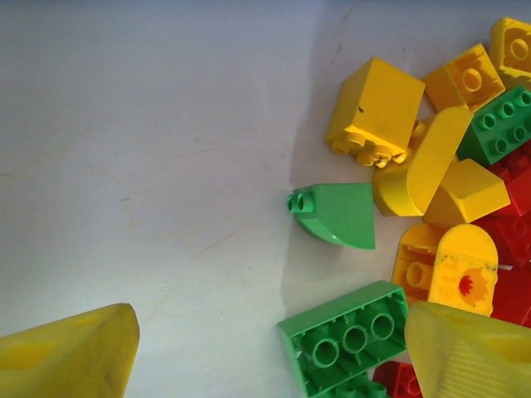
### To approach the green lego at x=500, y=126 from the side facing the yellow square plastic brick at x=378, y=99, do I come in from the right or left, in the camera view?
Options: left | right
left

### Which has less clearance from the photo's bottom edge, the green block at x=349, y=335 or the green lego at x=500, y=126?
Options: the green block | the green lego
the green block

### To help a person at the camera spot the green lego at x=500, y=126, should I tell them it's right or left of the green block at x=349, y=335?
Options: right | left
right

